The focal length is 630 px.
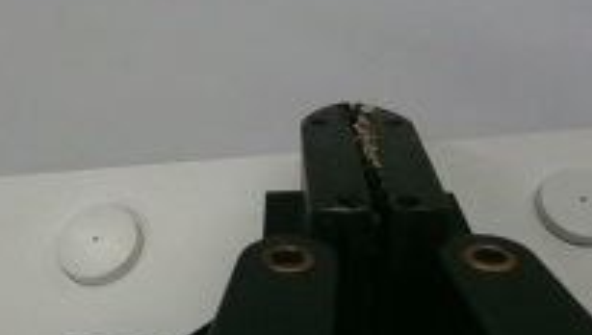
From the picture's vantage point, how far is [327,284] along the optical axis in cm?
6.8

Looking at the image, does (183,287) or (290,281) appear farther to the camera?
(183,287)

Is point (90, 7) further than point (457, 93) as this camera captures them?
Yes

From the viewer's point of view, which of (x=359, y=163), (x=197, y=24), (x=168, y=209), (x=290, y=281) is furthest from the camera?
(x=197, y=24)

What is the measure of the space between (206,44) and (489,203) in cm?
10.0

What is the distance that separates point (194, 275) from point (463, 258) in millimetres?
49

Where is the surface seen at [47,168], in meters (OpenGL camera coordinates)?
(-0.062, 0.000, -0.156)

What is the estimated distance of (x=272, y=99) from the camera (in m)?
0.164

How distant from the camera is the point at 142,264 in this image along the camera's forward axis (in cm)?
10.6

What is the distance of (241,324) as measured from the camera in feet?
0.205

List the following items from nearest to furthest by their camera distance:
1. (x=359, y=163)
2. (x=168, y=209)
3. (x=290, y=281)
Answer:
(x=290, y=281), (x=359, y=163), (x=168, y=209)

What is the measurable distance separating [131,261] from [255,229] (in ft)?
0.070

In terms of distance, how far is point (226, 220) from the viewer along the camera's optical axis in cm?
11.0

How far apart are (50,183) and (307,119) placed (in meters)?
0.051

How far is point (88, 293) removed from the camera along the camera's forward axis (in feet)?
0.341

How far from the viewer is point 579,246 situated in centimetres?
10.3

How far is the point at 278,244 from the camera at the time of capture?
0.075 meters

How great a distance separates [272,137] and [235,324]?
0.321ft

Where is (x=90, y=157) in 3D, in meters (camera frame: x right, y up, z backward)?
(-0.051, 0.003, -0.157)

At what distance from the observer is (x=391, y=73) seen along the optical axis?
0.167 m

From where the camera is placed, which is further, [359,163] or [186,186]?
[186,186]

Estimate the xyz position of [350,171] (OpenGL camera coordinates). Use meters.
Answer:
(0.008, -0.001, -0.086)

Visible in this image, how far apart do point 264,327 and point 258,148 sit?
9.6 centimetres
